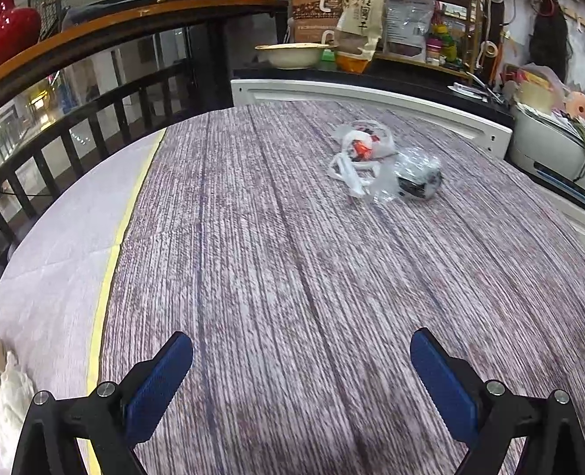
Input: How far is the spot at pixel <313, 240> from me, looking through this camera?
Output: 0.219m
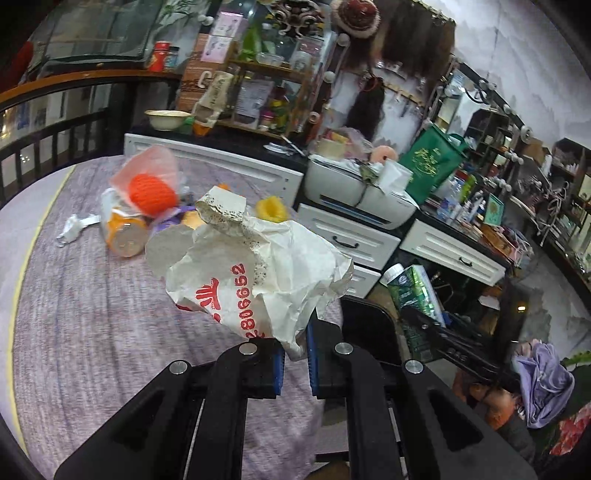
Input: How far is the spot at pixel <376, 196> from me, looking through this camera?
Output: 0.710m
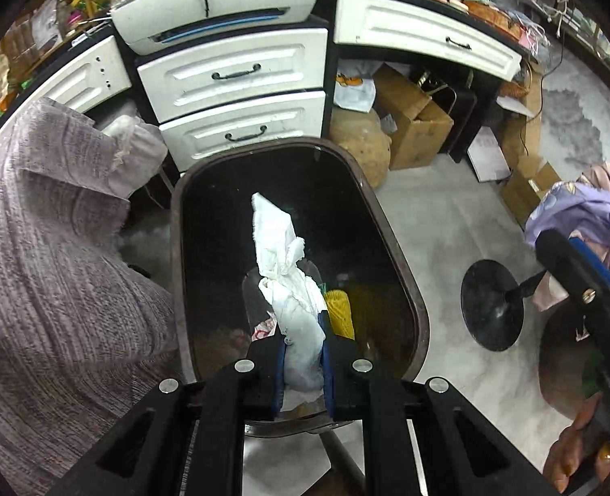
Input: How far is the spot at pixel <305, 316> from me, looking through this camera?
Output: 0.103m
